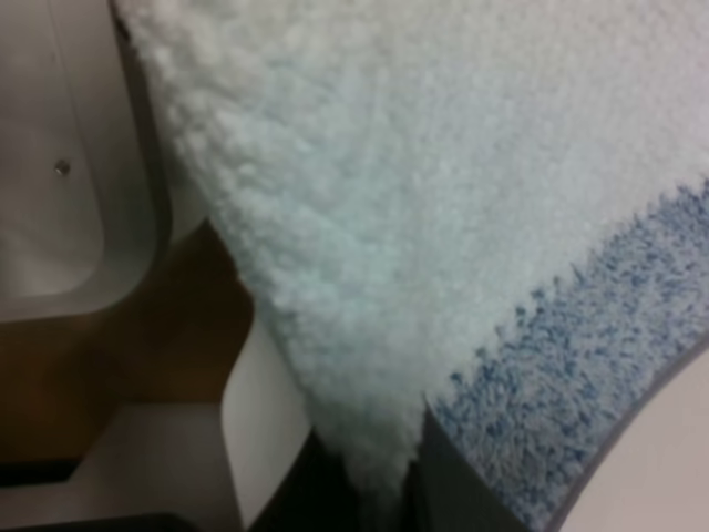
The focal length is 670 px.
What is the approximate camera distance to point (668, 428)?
0.863 ft

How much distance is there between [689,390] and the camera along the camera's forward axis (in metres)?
0.258

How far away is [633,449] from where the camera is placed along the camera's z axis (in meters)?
0.267

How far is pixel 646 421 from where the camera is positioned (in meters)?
0.263
